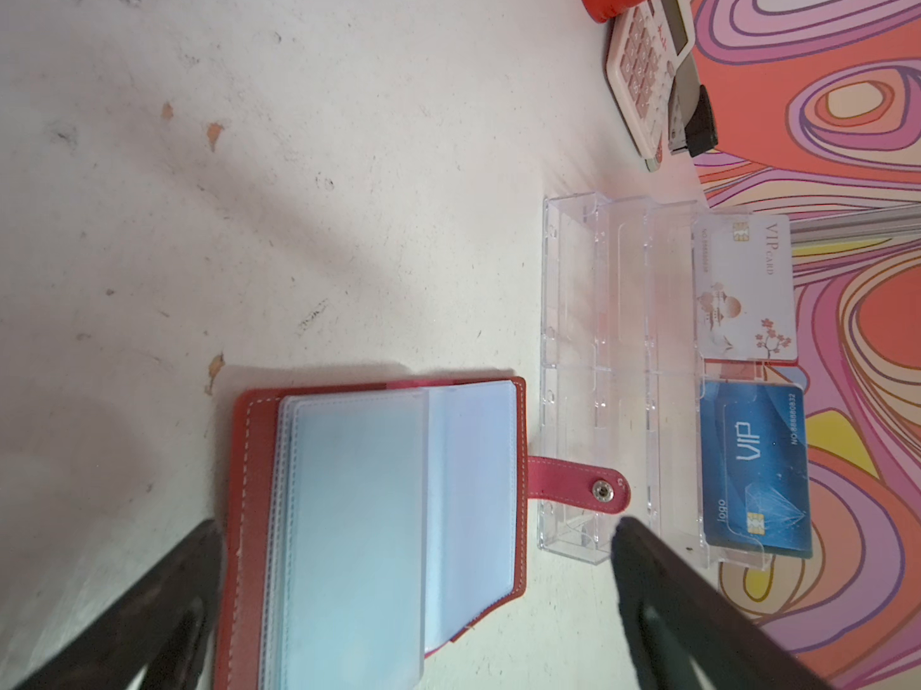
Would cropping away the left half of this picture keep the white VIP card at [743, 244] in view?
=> yes
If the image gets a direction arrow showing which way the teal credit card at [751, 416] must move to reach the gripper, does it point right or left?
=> left
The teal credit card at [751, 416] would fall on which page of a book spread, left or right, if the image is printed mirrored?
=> left
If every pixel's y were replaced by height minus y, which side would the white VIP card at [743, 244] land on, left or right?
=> right
